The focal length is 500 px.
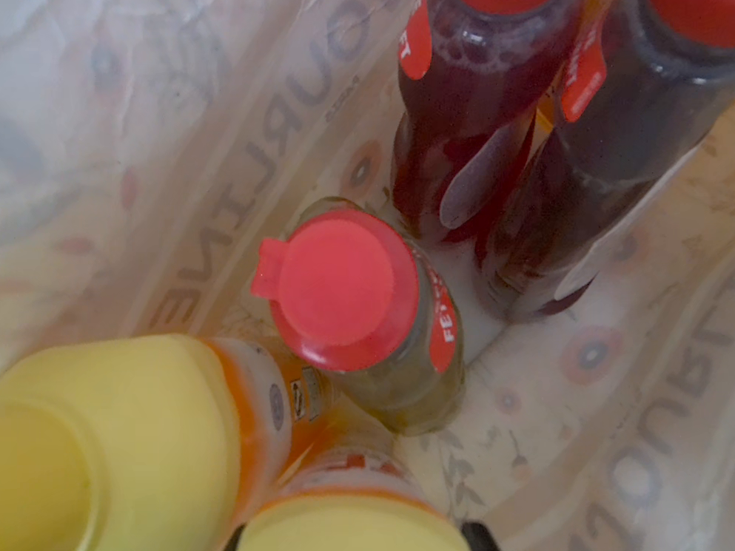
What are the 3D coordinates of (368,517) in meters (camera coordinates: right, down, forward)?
(0.000, 0.035, 0.076)

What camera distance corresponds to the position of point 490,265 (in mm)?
226

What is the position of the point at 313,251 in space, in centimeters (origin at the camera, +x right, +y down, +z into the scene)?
(-1.0, -0.4, 9.3)

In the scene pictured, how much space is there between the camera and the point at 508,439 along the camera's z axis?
0.822ft

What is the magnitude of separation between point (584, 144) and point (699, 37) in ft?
0.12

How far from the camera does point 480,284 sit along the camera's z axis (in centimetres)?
25.6

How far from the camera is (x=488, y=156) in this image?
0.17 meters

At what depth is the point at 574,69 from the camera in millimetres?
132

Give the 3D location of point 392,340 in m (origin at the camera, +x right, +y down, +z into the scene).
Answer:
(0.005, 0.012, 0.096)

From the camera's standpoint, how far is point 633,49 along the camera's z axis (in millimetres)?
113

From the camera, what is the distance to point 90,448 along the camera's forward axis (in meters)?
0.07

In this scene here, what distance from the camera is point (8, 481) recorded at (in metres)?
0.06

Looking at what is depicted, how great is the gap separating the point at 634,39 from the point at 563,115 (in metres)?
0.03

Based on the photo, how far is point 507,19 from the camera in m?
0.12

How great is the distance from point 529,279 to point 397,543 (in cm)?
14.7

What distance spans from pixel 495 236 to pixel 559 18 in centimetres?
9.8
